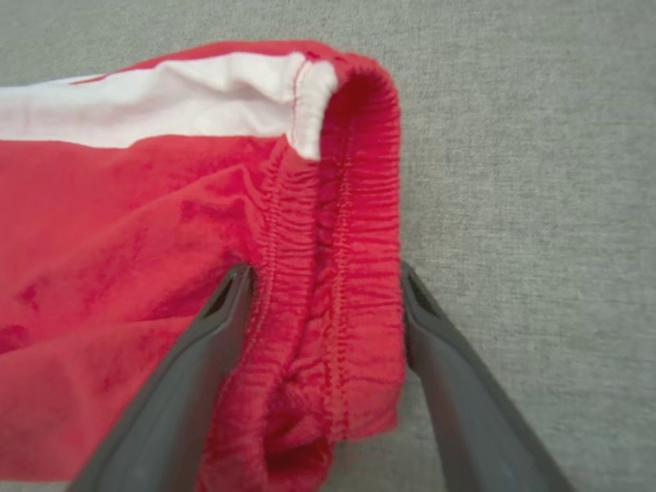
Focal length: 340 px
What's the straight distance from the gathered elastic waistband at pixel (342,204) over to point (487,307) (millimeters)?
About 51 mm
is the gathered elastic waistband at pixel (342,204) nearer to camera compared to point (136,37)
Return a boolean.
True
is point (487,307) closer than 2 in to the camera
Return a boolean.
False
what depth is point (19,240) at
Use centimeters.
About 12.1 cm
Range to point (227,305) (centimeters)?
About 8.6 cm
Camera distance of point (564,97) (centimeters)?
About 11.6 cm
